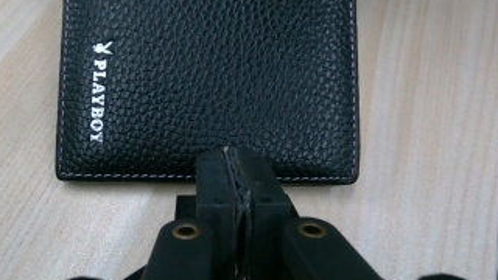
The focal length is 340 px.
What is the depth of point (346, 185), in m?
0.122
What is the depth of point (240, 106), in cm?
11.2
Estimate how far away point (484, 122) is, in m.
0.131
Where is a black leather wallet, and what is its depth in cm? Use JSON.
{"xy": [209, 49], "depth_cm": 11.6}
